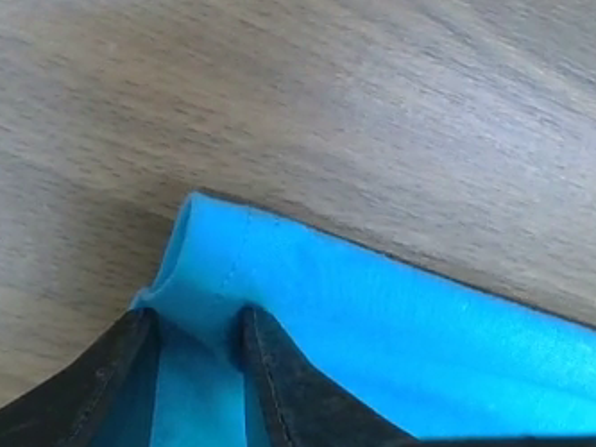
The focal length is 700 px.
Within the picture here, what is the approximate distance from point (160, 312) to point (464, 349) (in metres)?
0.067

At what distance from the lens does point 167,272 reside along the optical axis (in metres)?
0.142

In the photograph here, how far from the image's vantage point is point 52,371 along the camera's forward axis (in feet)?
0.486

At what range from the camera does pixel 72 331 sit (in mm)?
147

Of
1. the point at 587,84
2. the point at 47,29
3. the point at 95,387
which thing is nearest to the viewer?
the point at 95,387

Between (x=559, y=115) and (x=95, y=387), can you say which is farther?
(x=559, y=115)

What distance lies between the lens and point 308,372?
10.4cm

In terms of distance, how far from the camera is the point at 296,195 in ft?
0.487

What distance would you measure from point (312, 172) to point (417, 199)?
0.024 metres

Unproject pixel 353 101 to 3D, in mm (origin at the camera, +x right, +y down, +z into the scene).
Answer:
(11, -25, 146)

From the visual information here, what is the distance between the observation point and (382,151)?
15.0cm

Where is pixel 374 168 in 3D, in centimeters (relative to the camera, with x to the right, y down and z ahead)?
(1.6, -1.1, 15.1)

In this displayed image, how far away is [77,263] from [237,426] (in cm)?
5.1

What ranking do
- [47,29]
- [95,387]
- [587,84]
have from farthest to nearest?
[587,84] → [47,29] → [95,387]

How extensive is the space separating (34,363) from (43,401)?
0.063m

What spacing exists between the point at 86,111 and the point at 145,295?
0.130 feet

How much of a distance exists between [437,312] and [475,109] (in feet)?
0.142

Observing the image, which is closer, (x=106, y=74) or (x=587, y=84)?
(x=106, y=74)

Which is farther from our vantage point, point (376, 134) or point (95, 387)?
point (376, 134)

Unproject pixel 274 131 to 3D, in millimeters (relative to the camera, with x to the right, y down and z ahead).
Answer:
(-5, -19, 144)

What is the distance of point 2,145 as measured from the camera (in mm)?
134

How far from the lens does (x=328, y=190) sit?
150 millimetres

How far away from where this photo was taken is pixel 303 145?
14.6cm
